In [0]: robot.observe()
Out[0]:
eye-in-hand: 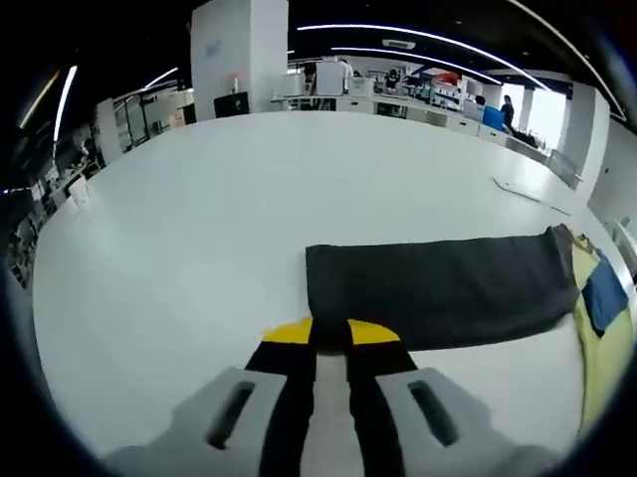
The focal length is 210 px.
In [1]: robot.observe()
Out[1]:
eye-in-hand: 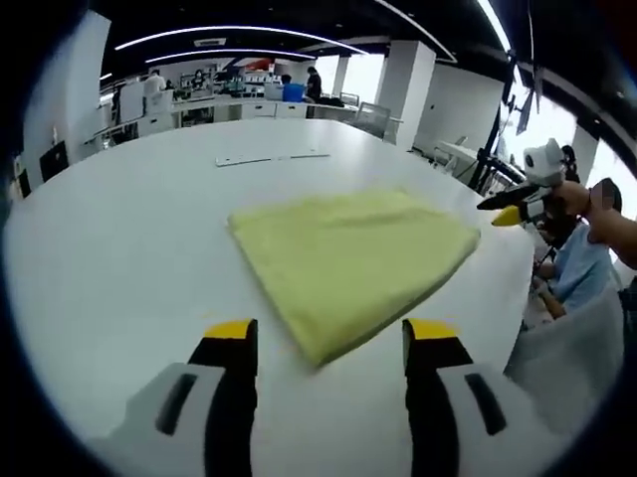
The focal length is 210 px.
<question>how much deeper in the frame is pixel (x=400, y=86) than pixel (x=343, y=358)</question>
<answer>3.342 meters.</answer>
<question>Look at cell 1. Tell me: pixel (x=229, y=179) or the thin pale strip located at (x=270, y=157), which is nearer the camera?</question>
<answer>Pixel (x=229, y=179).</answer>
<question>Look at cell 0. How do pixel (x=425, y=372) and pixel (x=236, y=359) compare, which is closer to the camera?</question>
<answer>Pixel (x=425, y=372).</answer>
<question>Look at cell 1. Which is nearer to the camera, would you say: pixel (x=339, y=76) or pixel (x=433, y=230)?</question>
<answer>Pixel (x=433, y=230).</answer>
